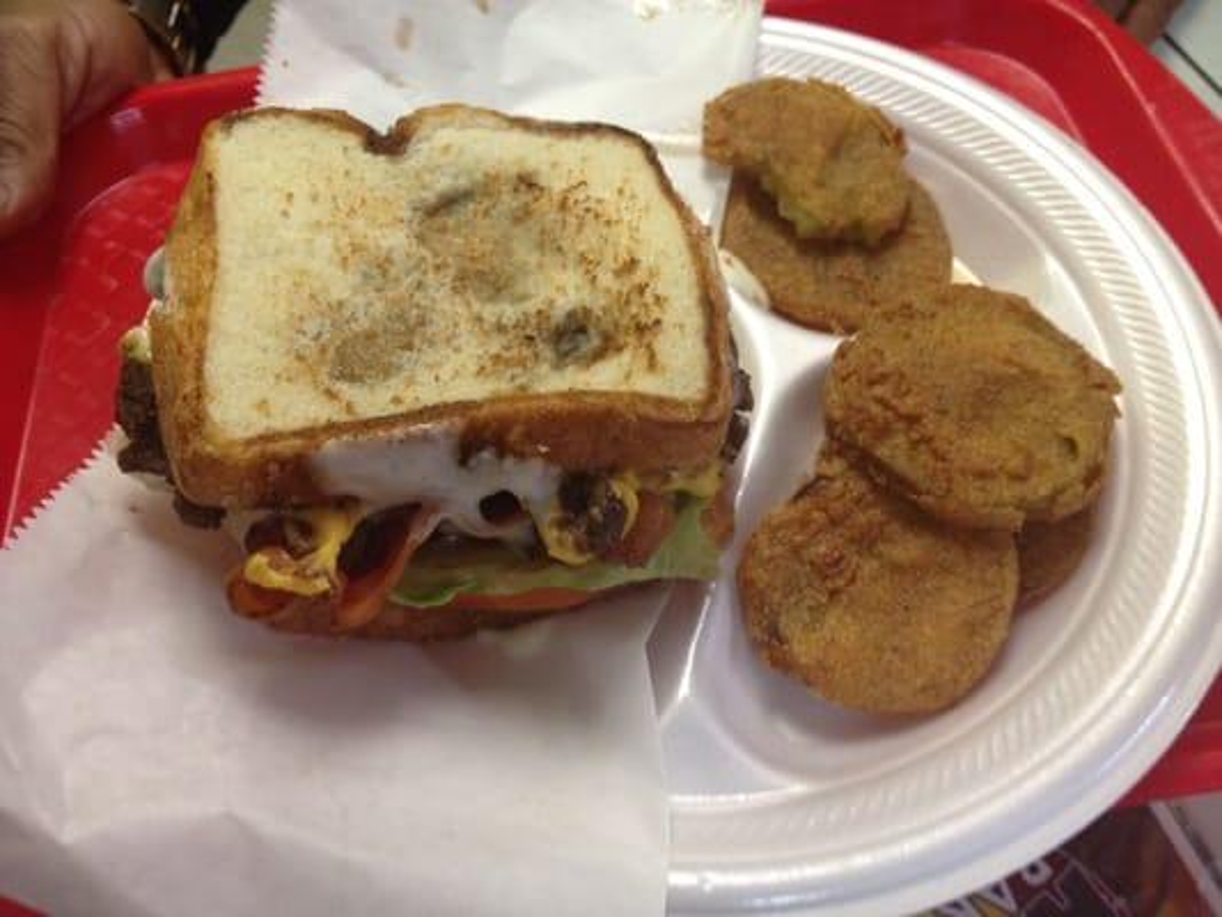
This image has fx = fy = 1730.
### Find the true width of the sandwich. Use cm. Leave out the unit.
12.9

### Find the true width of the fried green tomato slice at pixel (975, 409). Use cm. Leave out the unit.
6.5

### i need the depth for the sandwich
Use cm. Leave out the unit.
35.8

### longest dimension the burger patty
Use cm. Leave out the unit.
12.6

